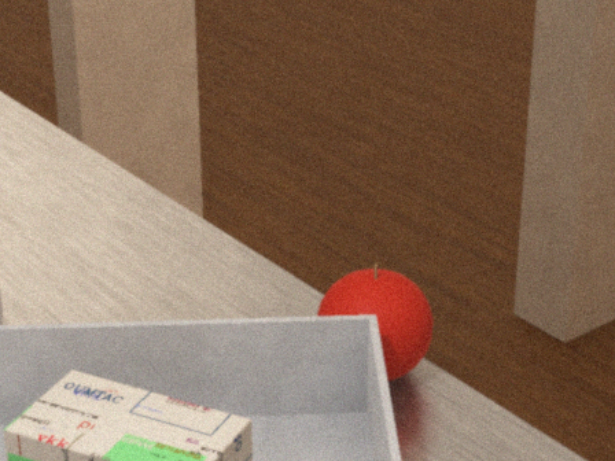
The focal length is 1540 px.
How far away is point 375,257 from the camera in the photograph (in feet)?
9.21

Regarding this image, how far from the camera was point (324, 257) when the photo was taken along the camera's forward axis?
110.53 inches

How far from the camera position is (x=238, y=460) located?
2.889 feet

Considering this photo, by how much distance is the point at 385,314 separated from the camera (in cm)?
101.4

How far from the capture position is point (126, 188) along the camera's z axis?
1324 millimetres

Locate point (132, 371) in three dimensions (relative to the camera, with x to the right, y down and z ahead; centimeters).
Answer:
(-11.2, 9.0, 99.4)

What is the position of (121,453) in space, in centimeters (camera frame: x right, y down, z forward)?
(-10.3, 12.4, 85.7)

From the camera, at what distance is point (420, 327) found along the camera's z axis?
1025 mm

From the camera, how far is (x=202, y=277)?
1186 millimetres

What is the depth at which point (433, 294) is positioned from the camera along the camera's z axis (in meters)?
2.69

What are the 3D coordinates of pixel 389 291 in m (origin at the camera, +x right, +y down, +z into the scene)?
(0.054, 0.041, 1.023)

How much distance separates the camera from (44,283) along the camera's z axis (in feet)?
3.87
